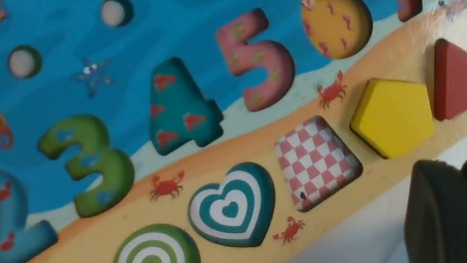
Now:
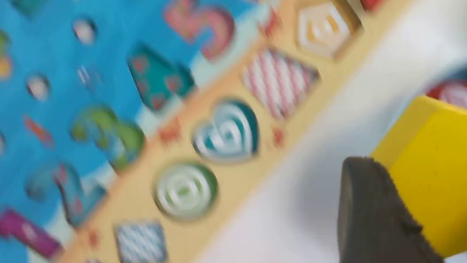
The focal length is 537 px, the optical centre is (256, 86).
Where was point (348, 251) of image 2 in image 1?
on the gripper
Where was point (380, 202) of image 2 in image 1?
on the gripper
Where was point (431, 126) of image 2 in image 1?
out of view
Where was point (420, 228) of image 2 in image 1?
on the gripper
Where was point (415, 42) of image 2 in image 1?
out of view
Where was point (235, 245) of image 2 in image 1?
out of view
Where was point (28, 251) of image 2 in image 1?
out of view
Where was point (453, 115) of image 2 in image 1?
out of view
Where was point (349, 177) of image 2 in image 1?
on the gripper
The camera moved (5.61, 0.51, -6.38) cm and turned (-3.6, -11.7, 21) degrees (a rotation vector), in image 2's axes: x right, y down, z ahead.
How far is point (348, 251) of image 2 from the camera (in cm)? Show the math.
Same point in image 1: it moves with the camera, so can't triangulate
Depth by eye ≈ 7.3 cm
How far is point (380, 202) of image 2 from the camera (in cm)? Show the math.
Same point in image 1: it moves with the camera, so can't triangulate
Depth by eye ≈ 9.0 cm
